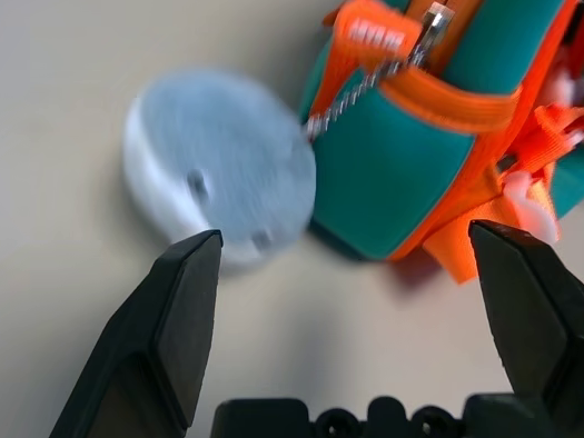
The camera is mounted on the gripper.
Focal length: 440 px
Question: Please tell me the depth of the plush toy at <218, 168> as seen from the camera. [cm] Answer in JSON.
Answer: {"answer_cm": 17.0}

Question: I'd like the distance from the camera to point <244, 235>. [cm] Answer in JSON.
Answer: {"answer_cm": 16.9}

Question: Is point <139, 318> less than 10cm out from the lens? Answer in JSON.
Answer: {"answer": true}

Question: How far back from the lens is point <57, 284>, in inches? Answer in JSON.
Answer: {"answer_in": 6.8}

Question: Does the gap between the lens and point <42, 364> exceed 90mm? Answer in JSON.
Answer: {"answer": true}

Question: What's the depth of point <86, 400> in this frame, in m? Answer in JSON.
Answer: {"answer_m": 0.069}

